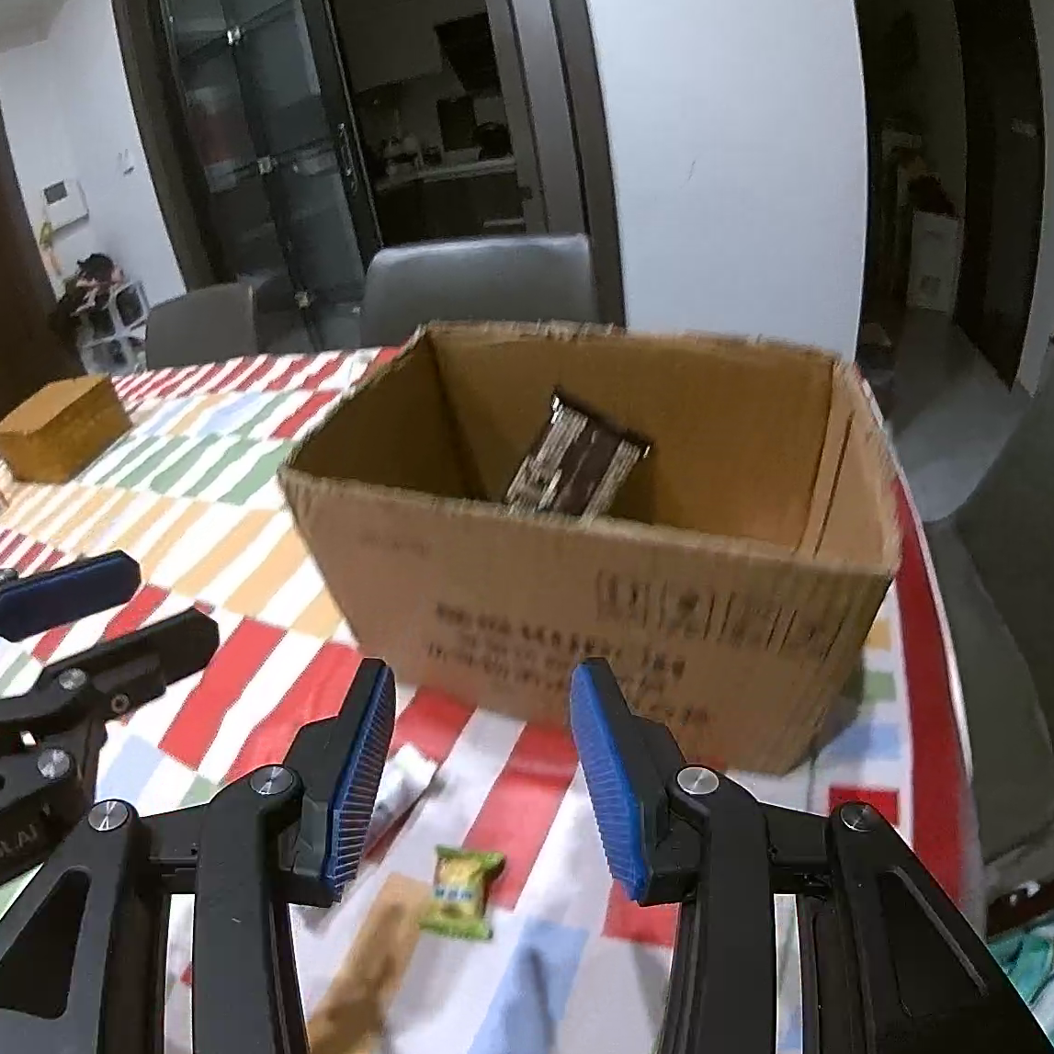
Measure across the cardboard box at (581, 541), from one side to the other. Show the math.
Actual size ≈ 20.0 cm
Opposite edges: (538, 724), (632, 332)
Apparent size = √((632 − 538)² + (724 − 332)²) = 403 px
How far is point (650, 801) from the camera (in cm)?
7.5
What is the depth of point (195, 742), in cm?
29.4
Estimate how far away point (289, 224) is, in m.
1.604
